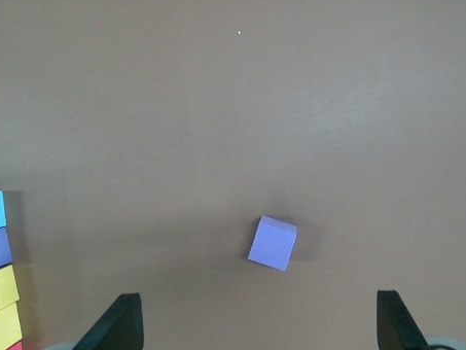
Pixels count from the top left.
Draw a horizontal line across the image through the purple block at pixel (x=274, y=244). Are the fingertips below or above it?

below

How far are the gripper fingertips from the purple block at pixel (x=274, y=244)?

roughly 17.4 inches

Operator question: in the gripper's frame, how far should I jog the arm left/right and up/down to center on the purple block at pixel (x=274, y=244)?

0.1 inches left, then 5.0 inches down

